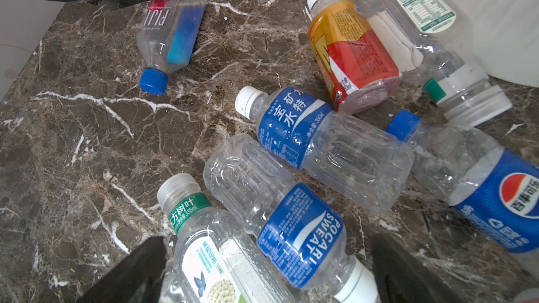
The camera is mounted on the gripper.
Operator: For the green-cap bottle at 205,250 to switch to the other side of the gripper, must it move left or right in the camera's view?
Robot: Right.
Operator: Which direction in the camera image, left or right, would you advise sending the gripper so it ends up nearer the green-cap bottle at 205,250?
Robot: Left.
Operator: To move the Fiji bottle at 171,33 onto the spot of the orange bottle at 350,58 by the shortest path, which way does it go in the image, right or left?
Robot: Right.
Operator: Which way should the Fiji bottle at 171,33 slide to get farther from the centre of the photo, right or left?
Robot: Left.
